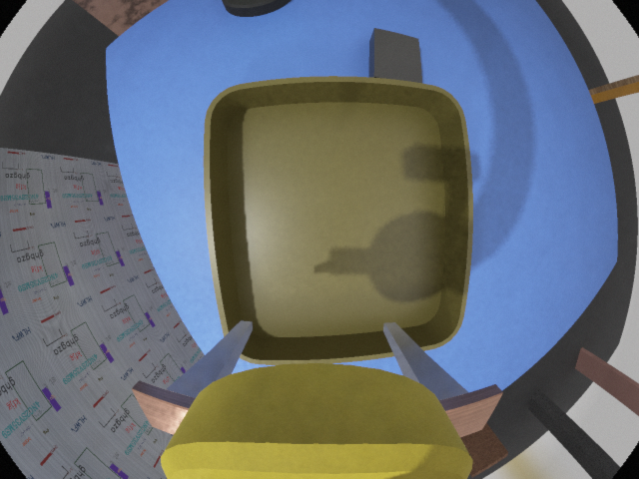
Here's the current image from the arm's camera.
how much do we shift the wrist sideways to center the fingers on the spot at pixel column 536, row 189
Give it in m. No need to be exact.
right by 0.29

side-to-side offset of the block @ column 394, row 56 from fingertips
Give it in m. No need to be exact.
right by 0.07

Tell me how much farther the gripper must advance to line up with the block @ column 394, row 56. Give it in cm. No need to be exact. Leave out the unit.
7

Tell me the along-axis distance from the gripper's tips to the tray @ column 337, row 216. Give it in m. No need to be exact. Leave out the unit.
0.09

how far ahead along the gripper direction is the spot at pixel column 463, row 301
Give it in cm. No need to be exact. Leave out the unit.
6

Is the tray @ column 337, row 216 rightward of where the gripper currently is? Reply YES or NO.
YES.

